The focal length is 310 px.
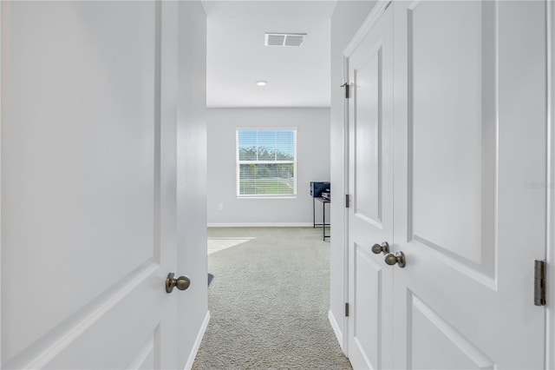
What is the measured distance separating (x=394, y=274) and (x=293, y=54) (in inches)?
113

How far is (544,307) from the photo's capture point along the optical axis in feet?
1.98

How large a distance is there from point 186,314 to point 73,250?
1.48m

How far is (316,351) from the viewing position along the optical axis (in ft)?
6.94

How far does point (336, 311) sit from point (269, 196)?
4635mm

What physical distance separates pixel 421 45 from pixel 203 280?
2067 millimetres

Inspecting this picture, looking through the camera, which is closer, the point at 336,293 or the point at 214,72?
the point at 336,293

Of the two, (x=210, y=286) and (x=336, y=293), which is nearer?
(x=336, y=293)

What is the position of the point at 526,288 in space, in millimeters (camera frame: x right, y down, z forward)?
(508, 211, 635)

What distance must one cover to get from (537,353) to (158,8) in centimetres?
122

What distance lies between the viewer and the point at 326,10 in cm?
247

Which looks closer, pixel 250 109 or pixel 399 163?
pixel 399 163

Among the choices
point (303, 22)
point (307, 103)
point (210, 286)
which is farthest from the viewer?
point (307, 103)

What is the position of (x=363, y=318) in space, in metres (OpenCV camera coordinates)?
(0.48, 0.74, 1.74)

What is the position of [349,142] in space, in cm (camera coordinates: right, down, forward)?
(47, -27, 203)

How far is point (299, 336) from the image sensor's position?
2.30 meters

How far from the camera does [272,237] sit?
18.8ft

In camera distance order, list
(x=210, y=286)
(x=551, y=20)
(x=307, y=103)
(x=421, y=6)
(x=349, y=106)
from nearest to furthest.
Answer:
(x=551, y=20) → (x=421, y=6) → (x=349, y=106) → (x=210, y=286) → (x=307, y=103)

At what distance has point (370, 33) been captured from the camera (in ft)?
5.29

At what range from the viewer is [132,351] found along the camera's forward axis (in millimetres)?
717

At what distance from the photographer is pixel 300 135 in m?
6.84

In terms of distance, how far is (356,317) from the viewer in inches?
73.6

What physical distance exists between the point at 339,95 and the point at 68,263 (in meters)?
2.04
